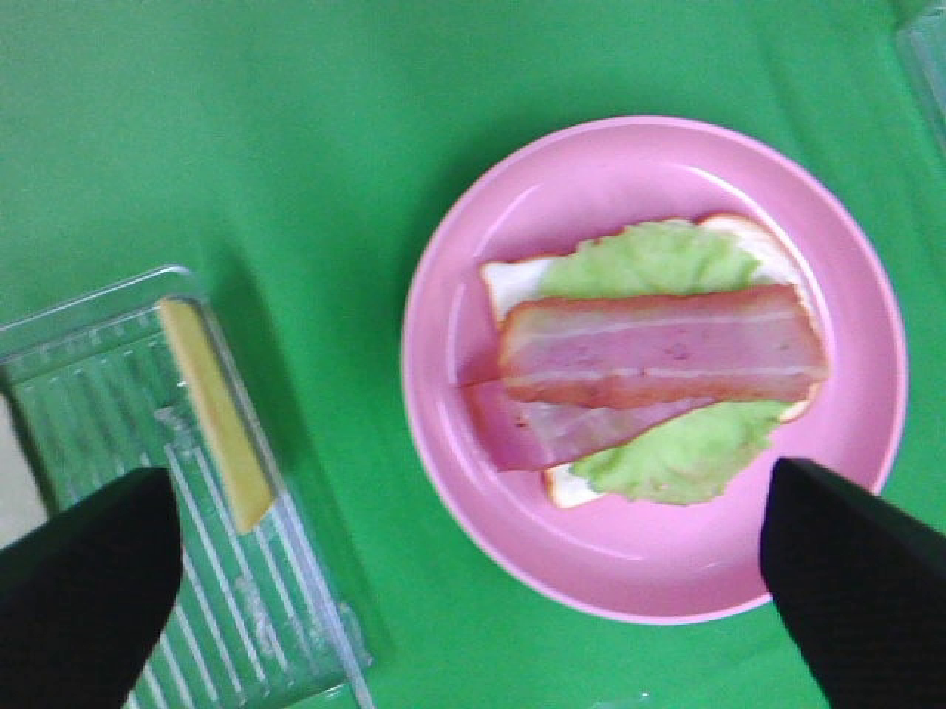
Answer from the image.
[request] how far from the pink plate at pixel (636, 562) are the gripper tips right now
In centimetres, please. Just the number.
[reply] 21.9
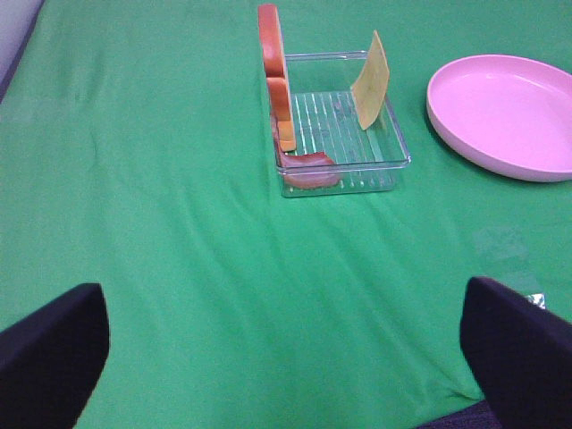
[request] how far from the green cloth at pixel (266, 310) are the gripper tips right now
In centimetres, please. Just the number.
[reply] 26.8
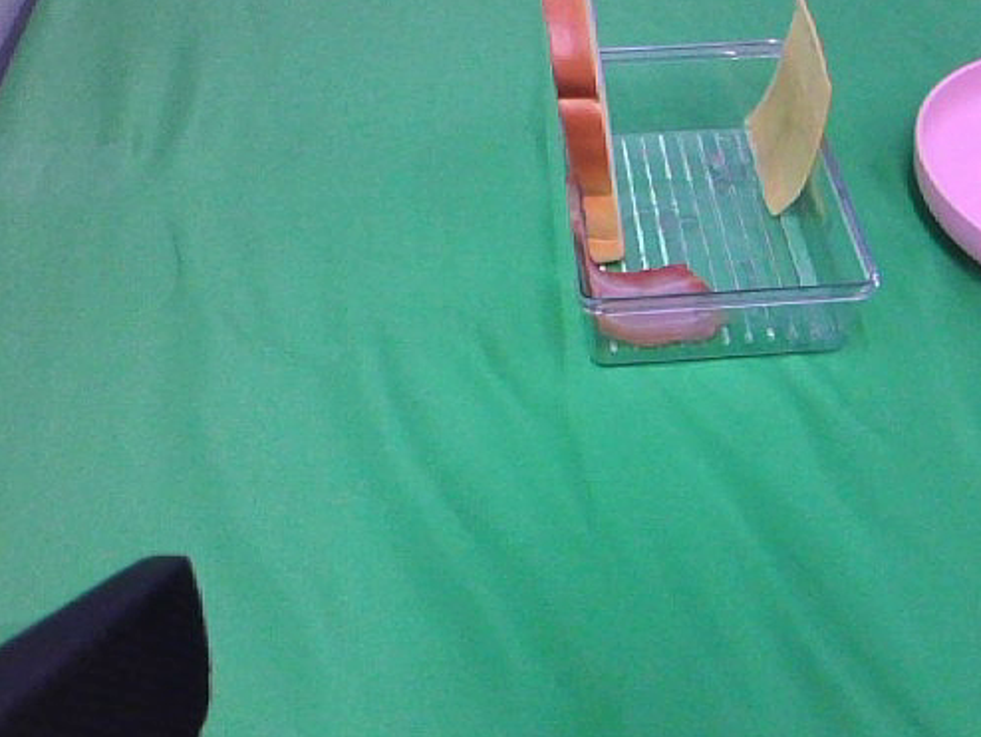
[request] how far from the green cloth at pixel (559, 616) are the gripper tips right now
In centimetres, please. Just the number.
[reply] 26.8
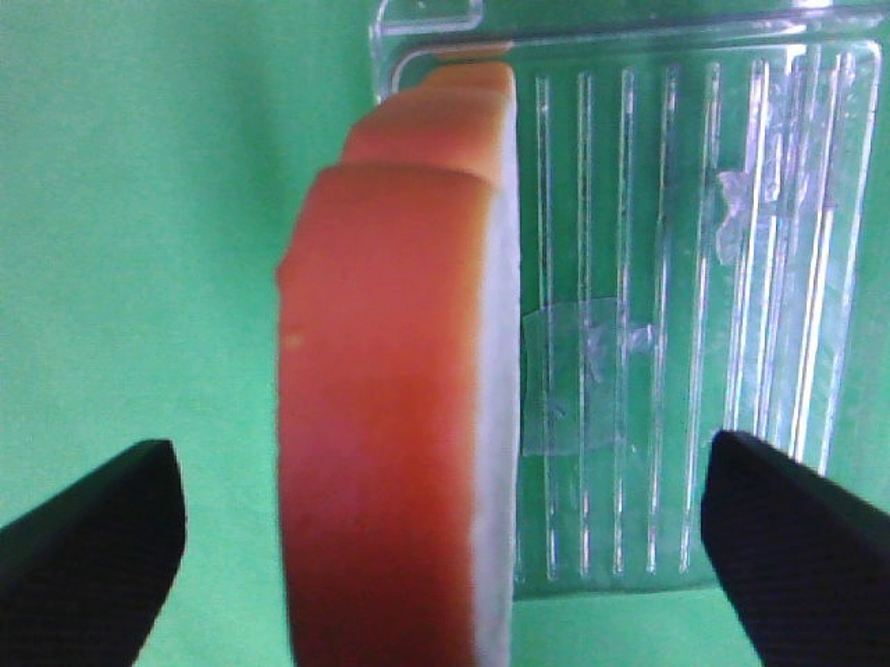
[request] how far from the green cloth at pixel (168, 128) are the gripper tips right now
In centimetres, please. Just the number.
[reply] 12.3
